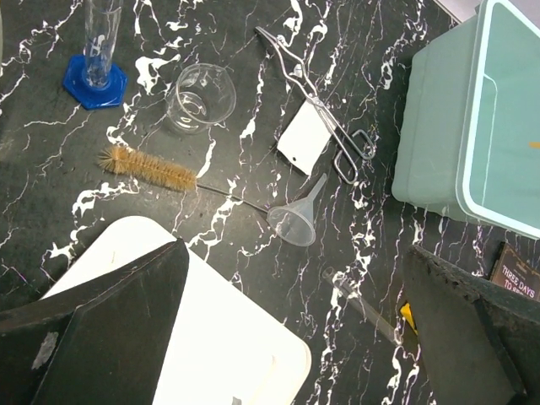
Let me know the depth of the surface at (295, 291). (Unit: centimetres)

about 46.8 centimetres

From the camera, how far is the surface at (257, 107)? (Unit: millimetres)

about 450 millimetres

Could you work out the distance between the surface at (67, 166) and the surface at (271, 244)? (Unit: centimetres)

about 23.2 centimetres

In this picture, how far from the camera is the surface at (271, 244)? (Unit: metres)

about 0.454 metres

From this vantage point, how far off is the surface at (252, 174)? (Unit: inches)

about 17.5 inches

